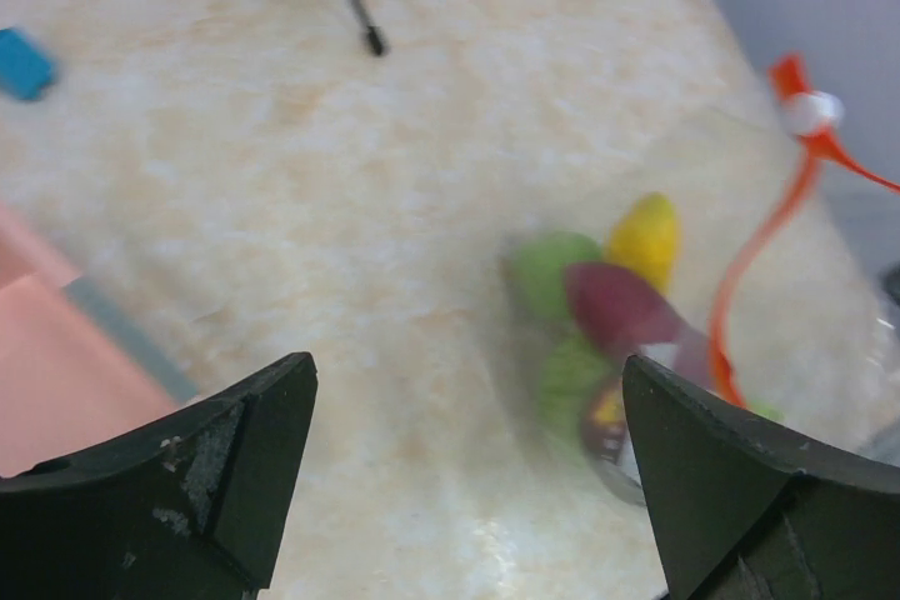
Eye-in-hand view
(1) Determine if the end effector, advanced 100 mm along its pointing direction, would still be short of the pink slotted plastic basket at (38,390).
(A) Yes (B) No
Solution: B
(2) Is the pink slotted plastic basket left or right of the robot hand?
(A) left (B) right
Solution: A
